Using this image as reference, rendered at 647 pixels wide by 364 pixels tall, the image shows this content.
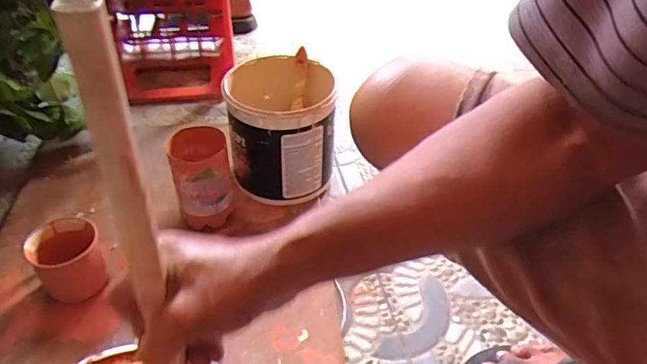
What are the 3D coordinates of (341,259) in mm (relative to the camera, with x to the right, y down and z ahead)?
(13, 55, 360)

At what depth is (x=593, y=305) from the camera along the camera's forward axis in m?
0.40

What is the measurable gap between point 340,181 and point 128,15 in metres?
0.70

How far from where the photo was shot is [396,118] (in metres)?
0.48

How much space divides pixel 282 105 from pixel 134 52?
21.05 inches

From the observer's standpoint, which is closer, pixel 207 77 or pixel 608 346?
pixel 608 346

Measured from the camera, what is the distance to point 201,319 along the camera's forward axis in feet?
1.10

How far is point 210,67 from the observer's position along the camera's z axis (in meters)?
1.20

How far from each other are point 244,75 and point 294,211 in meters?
0.24

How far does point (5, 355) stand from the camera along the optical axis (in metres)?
0.64

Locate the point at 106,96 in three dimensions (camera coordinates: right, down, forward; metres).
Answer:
(-0.113, -0.044, 0.265)

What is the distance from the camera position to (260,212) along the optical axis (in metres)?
0.85

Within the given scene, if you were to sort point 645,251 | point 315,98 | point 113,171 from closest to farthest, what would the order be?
point 113,171 → point 645,251 → point 315,98

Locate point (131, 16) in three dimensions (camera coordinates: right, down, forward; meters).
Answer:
(-0.460, -0.397, 1.231)

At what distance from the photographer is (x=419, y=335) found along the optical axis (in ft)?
2.27

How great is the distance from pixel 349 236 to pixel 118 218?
0.489ft

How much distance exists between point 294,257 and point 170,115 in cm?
79.4

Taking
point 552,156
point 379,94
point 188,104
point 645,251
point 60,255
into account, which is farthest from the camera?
point 188,104

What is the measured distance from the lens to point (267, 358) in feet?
2.11

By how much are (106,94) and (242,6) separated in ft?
4.12

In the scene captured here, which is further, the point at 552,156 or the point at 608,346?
the point at 608,346

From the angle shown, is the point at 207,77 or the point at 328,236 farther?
the point at 207,77

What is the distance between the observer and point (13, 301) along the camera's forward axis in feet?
2.29
